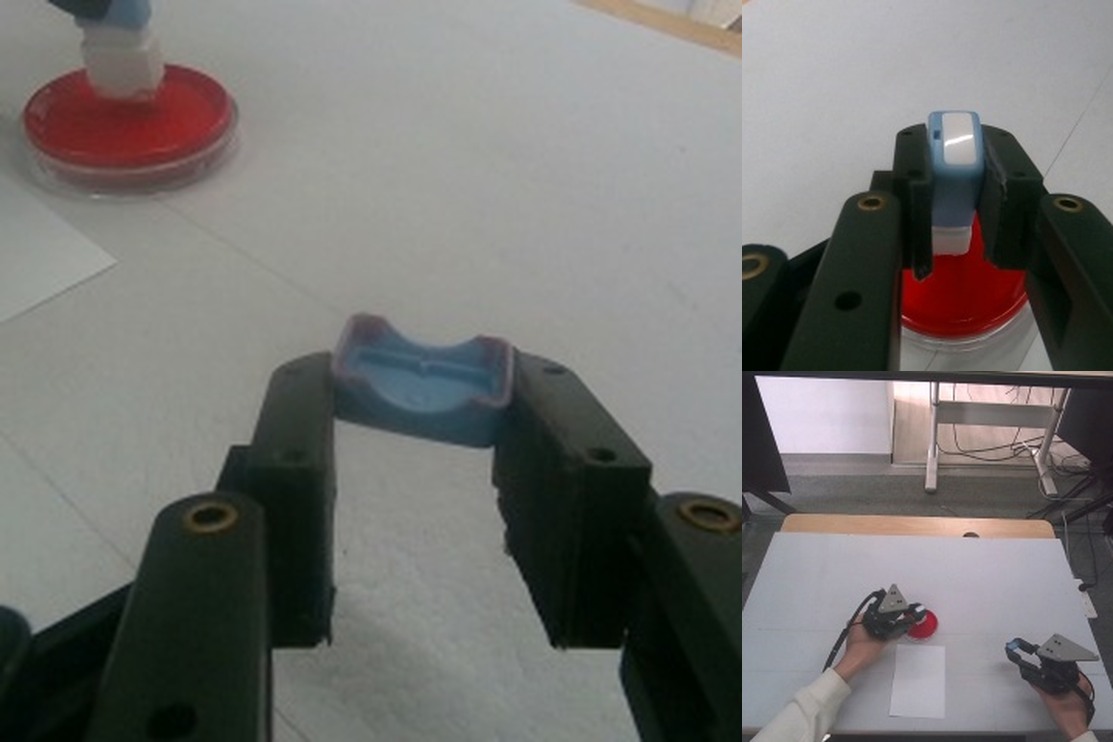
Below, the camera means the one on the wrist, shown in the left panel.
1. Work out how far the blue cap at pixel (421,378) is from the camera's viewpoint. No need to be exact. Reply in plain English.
From the lens, the blue cap at pixel (421,378) is about 0.09 m away.
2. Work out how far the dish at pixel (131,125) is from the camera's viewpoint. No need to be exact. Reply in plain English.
From the lens, the dish at pixel (131,125) is about 0.24 m away.
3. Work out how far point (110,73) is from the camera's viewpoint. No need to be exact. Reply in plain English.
From the lens, point (110,73) is about 0.24 m away.
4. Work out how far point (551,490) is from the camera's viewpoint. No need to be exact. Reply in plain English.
From the lens, point (551,490) is about 0.07 m away.
